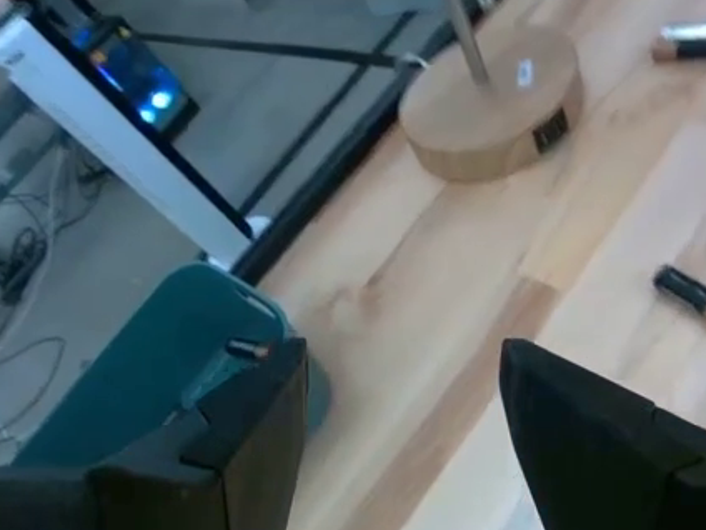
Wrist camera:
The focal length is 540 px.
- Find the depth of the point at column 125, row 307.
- That's 200.9 centimetres.
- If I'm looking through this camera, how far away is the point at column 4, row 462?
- Roughly 182.1 centimetres from the viewpoint.
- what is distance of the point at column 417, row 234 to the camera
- Maybe 40.8 centimetres.
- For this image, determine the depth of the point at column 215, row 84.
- Approximately 275.4 centimetres.
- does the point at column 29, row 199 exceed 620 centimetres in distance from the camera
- No
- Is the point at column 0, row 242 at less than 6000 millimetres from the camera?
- Yes
